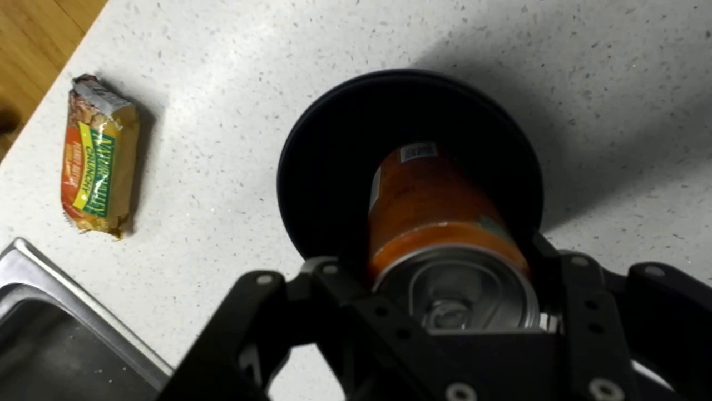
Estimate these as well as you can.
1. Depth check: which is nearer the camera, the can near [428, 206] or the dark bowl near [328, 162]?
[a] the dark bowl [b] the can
b
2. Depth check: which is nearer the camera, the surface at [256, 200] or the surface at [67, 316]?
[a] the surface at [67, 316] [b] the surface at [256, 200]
b
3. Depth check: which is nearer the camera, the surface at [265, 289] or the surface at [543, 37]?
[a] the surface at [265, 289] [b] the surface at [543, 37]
a
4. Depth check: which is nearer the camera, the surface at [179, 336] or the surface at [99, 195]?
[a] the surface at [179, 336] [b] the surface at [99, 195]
b
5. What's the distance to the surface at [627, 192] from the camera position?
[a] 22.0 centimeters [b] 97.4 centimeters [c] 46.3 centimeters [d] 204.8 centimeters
a
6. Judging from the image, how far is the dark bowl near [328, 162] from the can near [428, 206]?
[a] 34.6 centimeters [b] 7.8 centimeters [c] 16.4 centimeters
b
